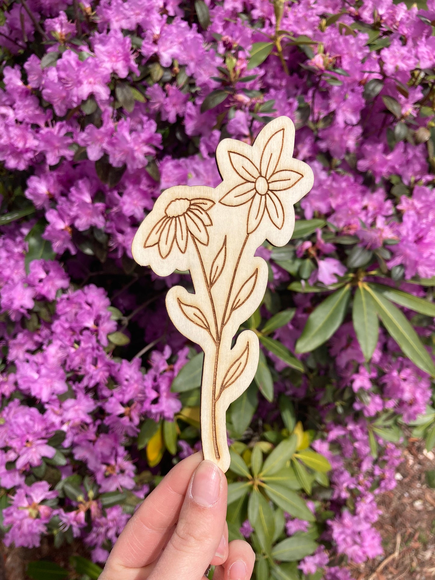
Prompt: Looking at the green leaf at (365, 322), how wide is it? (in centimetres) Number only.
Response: 1.5

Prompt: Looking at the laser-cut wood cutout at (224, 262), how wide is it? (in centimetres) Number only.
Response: 6.1

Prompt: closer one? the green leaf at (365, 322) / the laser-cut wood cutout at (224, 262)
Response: laser-cut wood cutout

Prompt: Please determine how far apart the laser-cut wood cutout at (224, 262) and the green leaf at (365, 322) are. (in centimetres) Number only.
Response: 13.5

